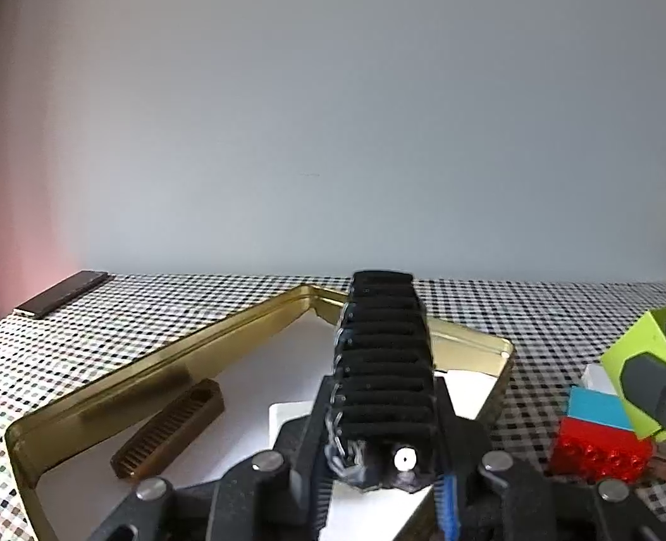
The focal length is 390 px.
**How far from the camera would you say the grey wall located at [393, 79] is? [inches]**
17.1 inches

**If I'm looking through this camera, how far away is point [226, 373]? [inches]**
11.0 inches

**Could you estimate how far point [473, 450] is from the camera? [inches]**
3.0 inches

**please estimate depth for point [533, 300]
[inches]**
16.7 inches

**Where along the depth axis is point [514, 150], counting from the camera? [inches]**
17.4 inches

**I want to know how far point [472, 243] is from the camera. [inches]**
19.2 inches

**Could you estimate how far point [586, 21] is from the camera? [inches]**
14.3 inches

